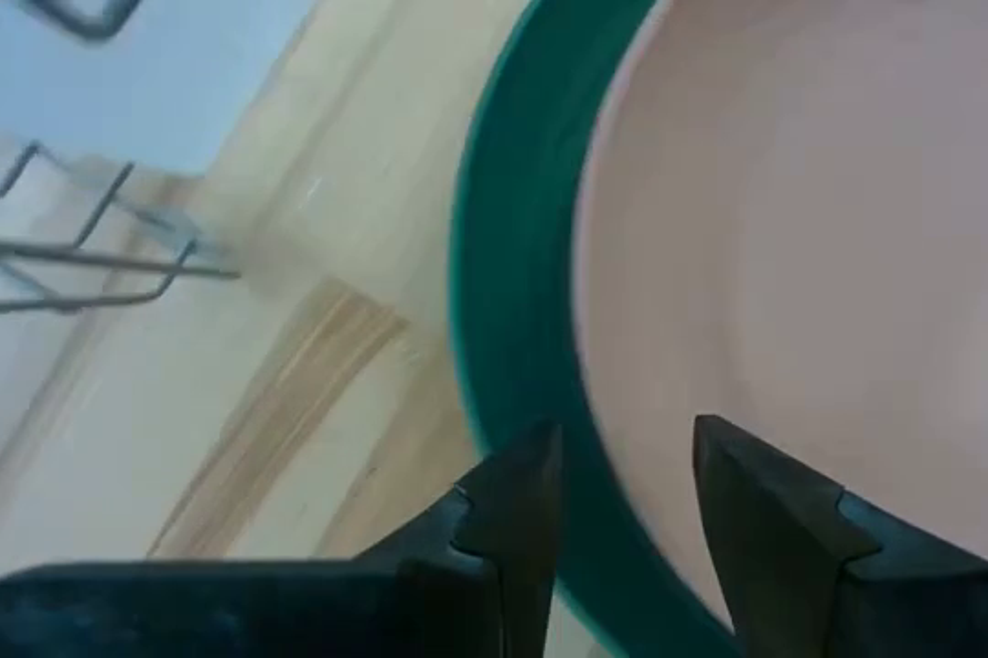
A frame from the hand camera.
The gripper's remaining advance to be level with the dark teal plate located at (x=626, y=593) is 1.7 centimeters.
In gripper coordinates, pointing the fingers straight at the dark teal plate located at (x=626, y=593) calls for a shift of 0.2 centimeters to the right and 5.3 centimeters down.
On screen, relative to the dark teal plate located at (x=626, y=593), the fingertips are higher.
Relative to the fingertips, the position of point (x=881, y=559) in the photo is lower.
